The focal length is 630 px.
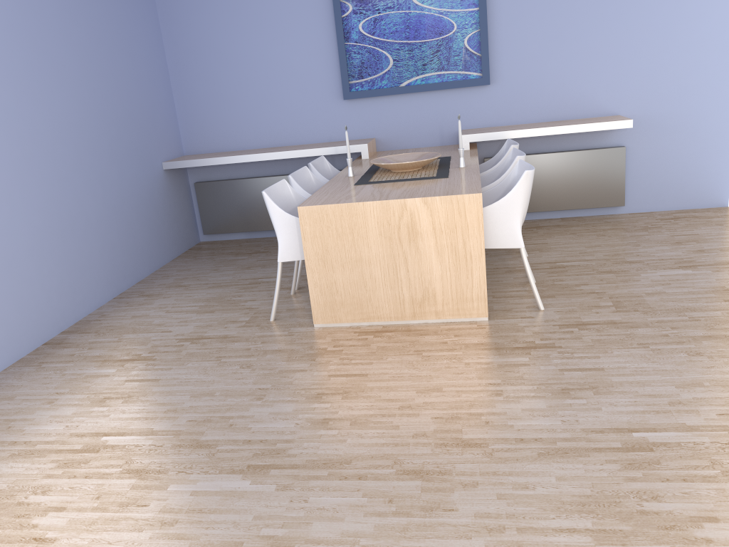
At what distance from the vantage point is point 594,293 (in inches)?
147

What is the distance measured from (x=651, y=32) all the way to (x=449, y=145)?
5.93 feet

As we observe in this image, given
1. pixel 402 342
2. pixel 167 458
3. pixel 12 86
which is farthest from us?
pixel 12 86

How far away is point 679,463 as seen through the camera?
2140mm

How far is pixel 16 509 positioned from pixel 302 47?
170 inches

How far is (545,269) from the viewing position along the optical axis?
426cm

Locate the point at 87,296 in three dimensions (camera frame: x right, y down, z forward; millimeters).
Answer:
(-1917, 160, 4365)

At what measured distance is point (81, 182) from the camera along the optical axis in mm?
4368

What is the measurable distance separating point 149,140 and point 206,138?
2.17 feet

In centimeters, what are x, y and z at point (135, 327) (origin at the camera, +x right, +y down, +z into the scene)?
(-146, 34, 402)

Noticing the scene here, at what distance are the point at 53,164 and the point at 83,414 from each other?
1916mm

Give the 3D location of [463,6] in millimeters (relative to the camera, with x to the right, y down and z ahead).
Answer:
(799, -2166, 5116)

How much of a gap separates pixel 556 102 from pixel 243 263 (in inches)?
116

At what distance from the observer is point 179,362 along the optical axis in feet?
11.2

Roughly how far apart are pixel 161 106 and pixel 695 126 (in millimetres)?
4531

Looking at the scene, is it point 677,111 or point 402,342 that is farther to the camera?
point 677,111

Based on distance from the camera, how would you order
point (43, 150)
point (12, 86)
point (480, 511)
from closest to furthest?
point (480, 511)
point (12, 86)
point (43, 150)

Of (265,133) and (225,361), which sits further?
(265,133)

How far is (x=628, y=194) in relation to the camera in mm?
5436

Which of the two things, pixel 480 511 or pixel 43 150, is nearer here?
pixel 480 511

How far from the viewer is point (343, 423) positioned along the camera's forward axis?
2.62 metres

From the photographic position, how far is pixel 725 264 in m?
3.98

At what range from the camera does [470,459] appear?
7.51ft
